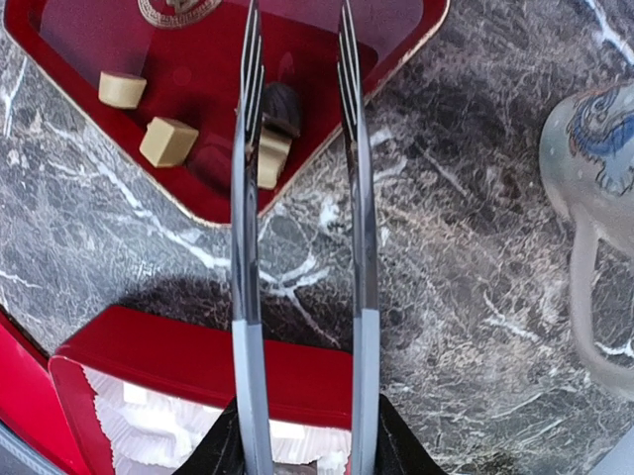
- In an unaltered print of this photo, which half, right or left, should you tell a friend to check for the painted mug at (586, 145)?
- right
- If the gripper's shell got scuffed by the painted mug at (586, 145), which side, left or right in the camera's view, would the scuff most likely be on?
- right
